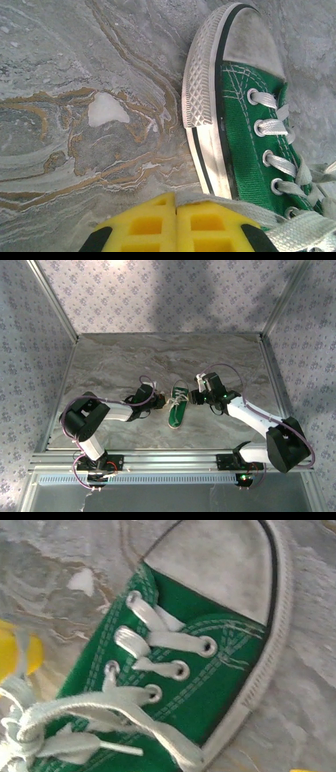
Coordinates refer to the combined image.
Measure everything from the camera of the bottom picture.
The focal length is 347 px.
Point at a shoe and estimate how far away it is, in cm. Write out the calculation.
Location: (194, 658)
Endpoints: (91, 637), (210, 762)
Span in the image = √((210 - 91)² + (762 - 637)²) = 173 px
Real span ≈ 8.5 cm
Distance = focal length · real span / span in the image = 347 · 8.5 / 173 = 17.0 cm
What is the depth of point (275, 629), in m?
0.16
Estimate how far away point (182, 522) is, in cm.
17.4
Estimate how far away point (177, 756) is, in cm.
14.8
